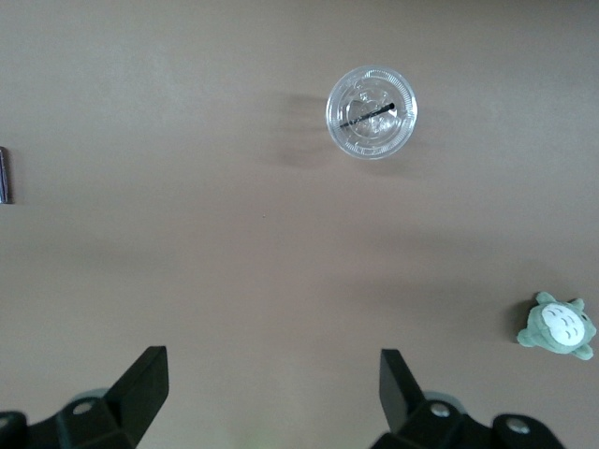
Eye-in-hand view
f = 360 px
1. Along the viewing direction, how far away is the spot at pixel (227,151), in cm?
54.2
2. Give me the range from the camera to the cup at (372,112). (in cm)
38.5
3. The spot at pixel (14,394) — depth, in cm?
64.0
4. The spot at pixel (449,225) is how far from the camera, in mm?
558
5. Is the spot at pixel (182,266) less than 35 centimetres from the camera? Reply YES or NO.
NO
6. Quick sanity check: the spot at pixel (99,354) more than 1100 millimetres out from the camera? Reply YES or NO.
NO
